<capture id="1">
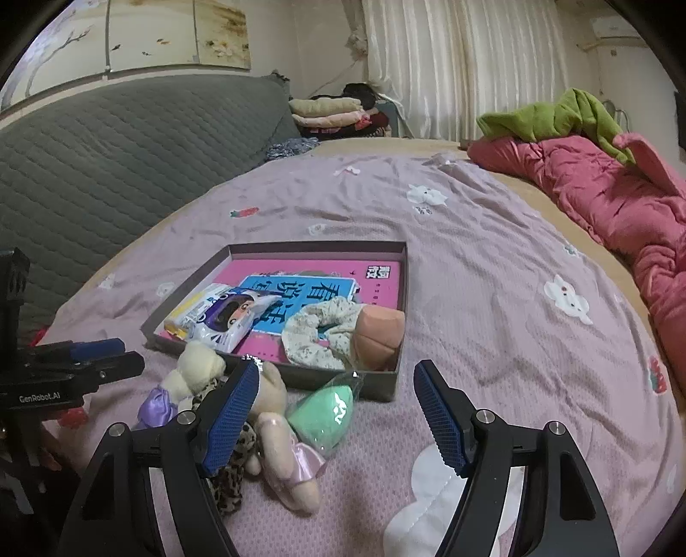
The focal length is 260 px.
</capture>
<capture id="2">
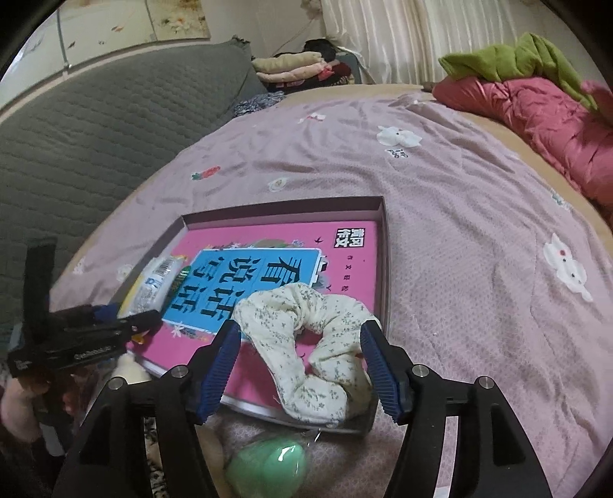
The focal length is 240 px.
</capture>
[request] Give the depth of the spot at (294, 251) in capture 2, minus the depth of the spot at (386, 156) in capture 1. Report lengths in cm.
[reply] -65.6
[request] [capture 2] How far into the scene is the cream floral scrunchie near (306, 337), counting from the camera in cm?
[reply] 17.5
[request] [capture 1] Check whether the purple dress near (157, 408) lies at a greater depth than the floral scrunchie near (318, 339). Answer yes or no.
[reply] No.
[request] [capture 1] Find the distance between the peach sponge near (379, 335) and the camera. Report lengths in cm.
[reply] 19.7
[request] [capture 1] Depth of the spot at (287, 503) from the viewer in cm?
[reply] 14.0
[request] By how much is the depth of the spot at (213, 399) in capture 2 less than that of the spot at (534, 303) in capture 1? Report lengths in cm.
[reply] 19.3
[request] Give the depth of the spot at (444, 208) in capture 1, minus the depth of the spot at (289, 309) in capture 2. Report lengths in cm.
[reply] 33.5
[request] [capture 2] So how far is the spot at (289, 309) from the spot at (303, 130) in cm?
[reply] 52.8
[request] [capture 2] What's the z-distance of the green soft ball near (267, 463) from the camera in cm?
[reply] 8.7
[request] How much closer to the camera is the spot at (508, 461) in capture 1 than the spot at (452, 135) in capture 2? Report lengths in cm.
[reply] 31.7
